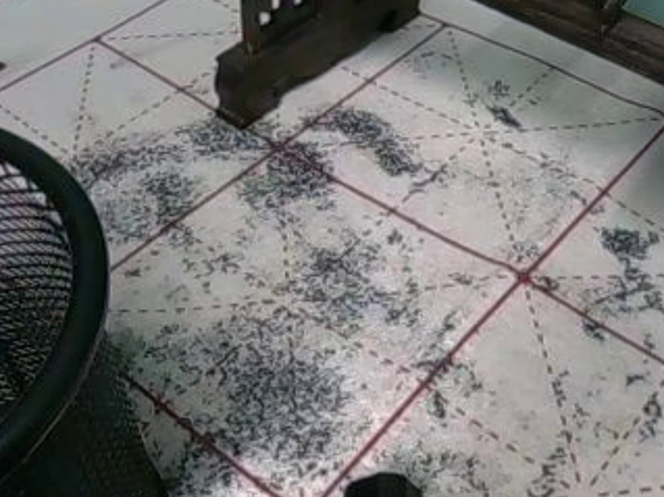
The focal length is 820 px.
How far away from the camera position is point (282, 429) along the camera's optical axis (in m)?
0.21

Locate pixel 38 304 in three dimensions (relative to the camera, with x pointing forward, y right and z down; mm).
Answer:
(173, -62, 12)

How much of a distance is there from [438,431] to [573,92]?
154 mm

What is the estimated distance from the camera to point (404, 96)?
30.3 cm

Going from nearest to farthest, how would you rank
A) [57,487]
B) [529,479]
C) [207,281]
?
[57,487], [529,479], [207,281]

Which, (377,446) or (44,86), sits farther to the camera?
(44,86)

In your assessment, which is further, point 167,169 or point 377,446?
point 167,169

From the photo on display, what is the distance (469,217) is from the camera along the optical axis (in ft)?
0.86

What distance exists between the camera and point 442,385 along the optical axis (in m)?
0.22

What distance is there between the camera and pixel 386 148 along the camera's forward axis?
0.28 metres

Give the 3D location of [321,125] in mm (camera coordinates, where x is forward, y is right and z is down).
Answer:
(293, -4, -42)

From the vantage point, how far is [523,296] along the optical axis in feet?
0.78

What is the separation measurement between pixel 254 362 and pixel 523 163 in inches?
4.62

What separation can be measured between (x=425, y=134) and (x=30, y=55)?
0.504ft

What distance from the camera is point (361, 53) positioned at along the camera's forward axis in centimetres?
32.2

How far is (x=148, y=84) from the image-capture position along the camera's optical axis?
30.7 cm

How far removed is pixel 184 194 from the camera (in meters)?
0.27

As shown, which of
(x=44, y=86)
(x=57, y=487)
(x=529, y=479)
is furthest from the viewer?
(x=44, y=86)

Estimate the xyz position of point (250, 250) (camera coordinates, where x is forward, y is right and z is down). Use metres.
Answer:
(0.252, -0.025, 0.001)

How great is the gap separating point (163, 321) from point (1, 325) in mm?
54

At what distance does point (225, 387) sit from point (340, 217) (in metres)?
0.07

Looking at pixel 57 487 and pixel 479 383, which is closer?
pixel 57 487

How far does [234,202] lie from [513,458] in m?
0.12
